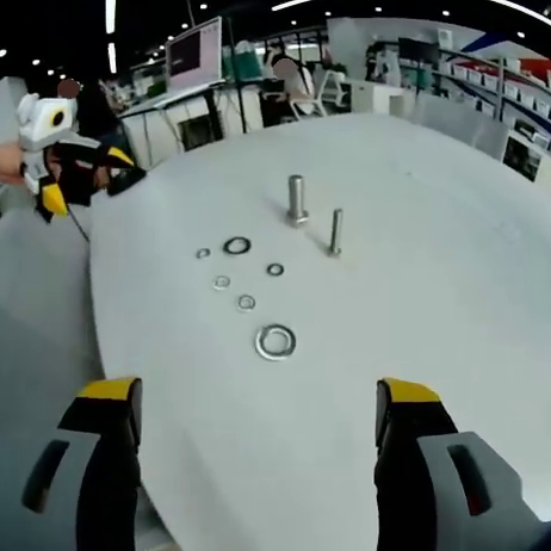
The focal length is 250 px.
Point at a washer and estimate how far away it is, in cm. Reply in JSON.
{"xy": [271, 329], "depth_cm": 22.0}
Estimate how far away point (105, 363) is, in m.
0.212
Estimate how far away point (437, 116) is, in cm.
66.8
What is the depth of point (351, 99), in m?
2.556
